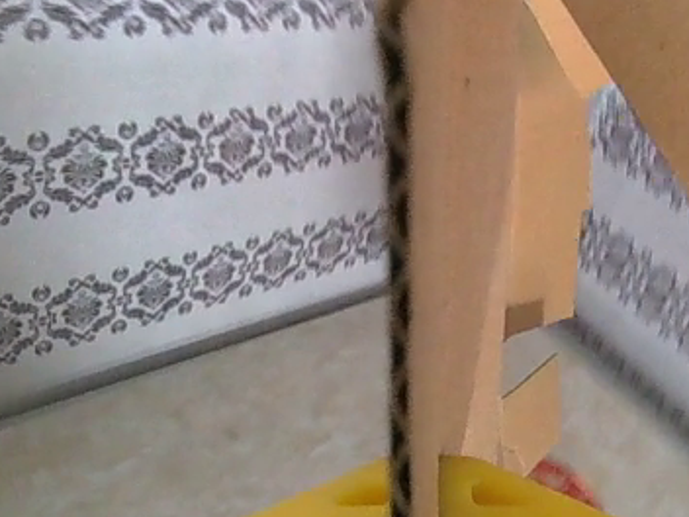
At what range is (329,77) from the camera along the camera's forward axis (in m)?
0.63

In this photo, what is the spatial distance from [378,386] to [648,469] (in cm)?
26.8

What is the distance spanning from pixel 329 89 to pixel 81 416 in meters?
0.33

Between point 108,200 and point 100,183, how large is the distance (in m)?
0.02

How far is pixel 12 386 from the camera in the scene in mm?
639

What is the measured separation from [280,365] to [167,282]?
5.22 inches

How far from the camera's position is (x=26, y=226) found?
0.56 m

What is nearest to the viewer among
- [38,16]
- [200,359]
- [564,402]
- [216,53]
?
[38,16]

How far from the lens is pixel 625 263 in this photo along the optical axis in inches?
32.74

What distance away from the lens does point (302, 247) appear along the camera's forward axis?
738 millimetres

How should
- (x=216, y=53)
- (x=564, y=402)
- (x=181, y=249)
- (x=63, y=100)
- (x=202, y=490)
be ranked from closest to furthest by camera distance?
(x=63, y=100), (x=216, y=53), (x=202, y=490), (x=181, y=249), (x=564, y=402)

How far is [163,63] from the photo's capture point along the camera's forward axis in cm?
53.6

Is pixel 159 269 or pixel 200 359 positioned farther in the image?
pixel 200 359

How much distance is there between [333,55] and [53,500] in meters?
0.39

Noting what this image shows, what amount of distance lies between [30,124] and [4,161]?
30 millimetres

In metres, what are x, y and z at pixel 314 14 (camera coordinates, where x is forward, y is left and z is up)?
(0.577, 0.022, 0.184)

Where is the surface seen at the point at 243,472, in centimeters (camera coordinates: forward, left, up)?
(63.0, 7.8, -16.9)

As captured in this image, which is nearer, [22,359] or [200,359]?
[22,359]

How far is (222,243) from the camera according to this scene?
2.217 ft

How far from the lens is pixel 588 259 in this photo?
873 mm

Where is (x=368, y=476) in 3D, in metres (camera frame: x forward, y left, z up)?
(0.087, -0.003, -0.024)

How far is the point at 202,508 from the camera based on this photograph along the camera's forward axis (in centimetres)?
60.0

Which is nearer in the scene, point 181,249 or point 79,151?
point 79,151
